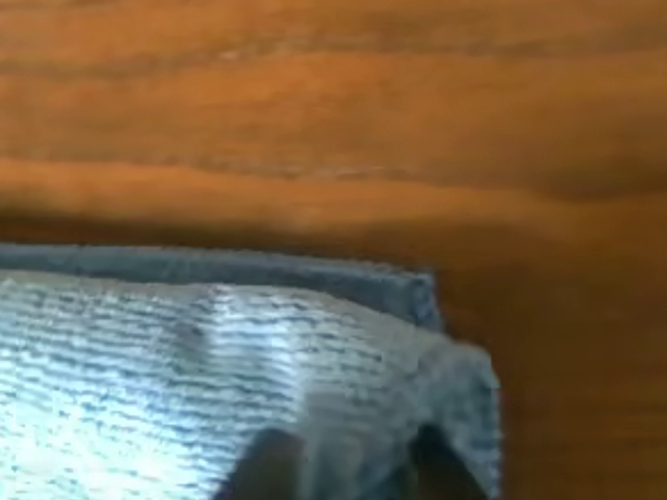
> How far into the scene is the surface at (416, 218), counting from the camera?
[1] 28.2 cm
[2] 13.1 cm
[2] 13.1 cm
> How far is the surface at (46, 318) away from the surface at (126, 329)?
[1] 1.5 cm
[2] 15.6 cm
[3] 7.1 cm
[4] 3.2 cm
[1] 1.5 cm
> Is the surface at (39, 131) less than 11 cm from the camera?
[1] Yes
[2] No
[2] No
